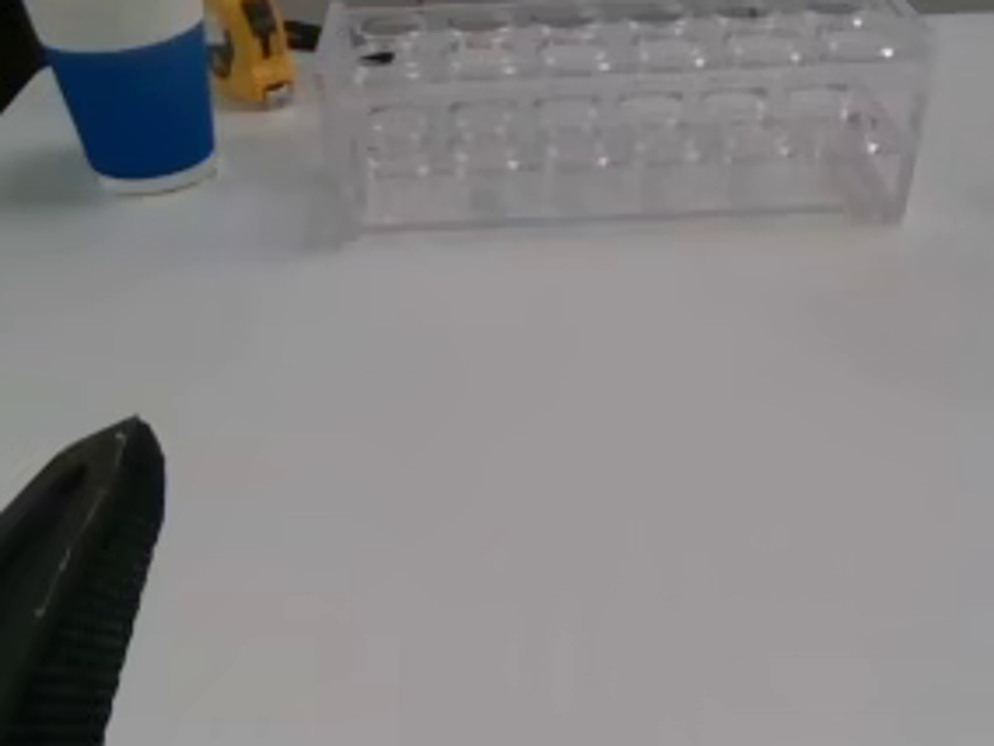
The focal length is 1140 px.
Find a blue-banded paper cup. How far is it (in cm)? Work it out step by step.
Position in the image: (113, 12)
Edge pixels: (52, 72), (203, 62)
Size in pixels = sqrt((203 - 52)**2 + (72 - 62)**2) = 151 px
Actual size ~ 6.3 cm
Depth = focal length * actual size / size in pixels = 1140 * 6.3 / 151 = 47.6 cm
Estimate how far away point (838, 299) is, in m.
0.416
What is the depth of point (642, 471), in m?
0.348
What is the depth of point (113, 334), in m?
0.424
